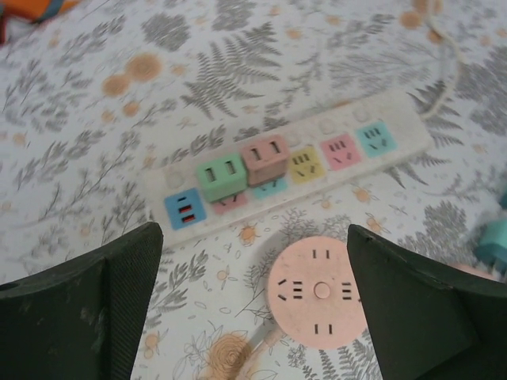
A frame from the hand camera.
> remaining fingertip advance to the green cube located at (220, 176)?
9.6 centimetres forward.
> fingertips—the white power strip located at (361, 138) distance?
Estimated at 22.5 centimetres.
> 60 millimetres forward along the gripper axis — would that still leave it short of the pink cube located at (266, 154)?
yes
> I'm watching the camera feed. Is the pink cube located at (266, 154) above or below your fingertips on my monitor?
In the picture, the pink cube located at (266, 154) is above the fingertips.
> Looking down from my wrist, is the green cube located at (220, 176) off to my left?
yes
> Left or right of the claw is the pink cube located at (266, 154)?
Looks like right.
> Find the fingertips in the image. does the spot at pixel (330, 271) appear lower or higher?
The spot at pixel (330, 271) is lower in the image.
